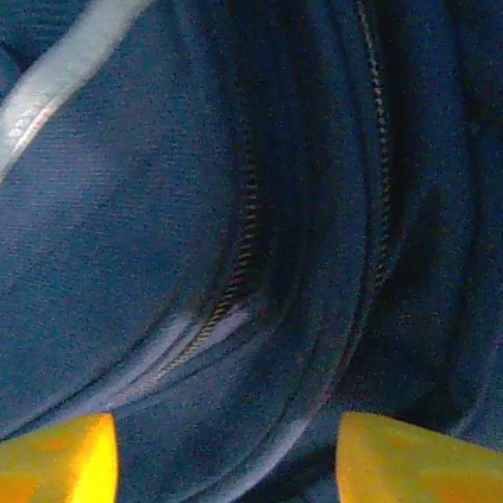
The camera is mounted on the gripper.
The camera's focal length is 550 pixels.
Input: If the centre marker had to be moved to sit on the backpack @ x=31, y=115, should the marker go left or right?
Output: left
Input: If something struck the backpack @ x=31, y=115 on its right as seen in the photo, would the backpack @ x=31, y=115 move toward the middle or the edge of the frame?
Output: the edge
